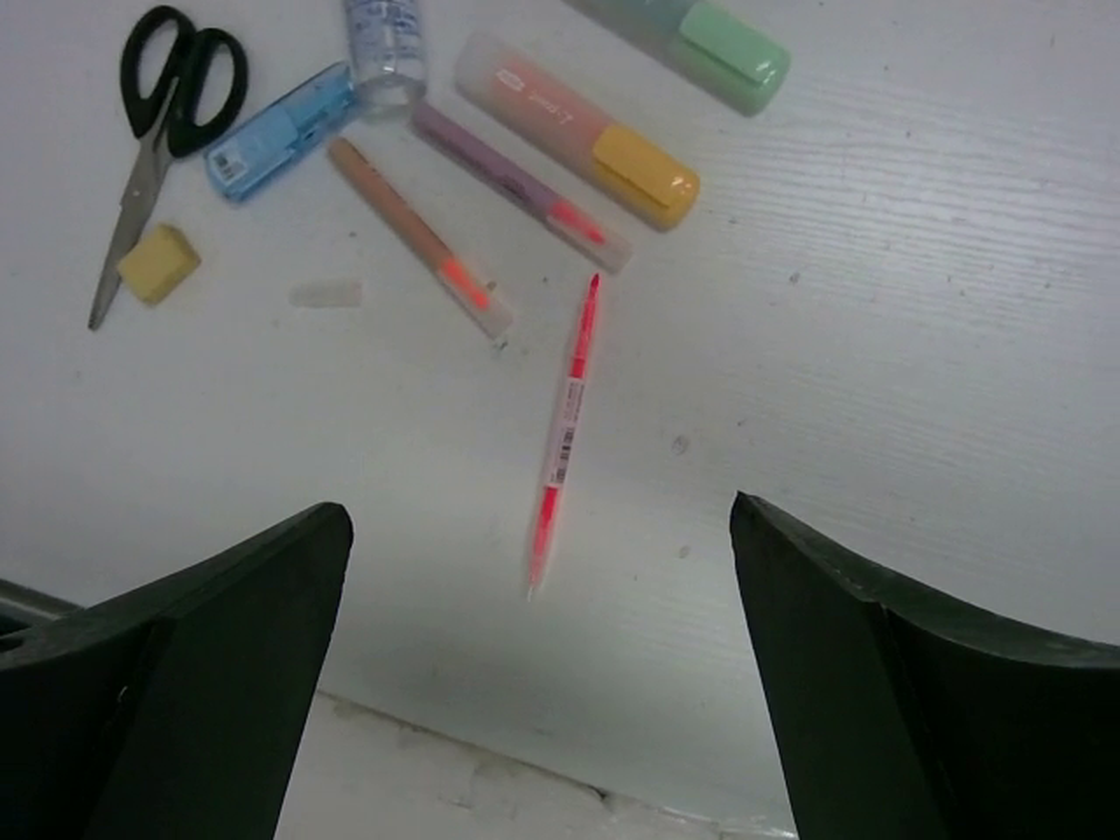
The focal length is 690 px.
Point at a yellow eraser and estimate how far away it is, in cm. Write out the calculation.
Pixel: (161, 261)
Edges: (130, 289), (185, 238)
Apparent span = √((185 - 130)² + (289 - 238)²) = 75 px
Real span ≈ 3.6 cm
Depth = focal length · real span / apparent span = 690 · 3.6 / 75 = 33.1 cm
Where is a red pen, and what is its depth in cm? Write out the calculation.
Pixel: (566, 420)
Edges: (528, 597), (596, 275)
Apparent span = √((596 - 528)² + (597 - 275)²) = 329 px
Real span ≈ 14.4 cm
Depth = focal length · real span / apparent span = 690 · 14.4 / 329 = 30.2 cm
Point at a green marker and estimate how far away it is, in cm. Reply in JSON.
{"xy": [693, 35], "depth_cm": 26.9}
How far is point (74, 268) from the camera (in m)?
0.339
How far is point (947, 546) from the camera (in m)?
0.279
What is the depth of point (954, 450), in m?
0.276
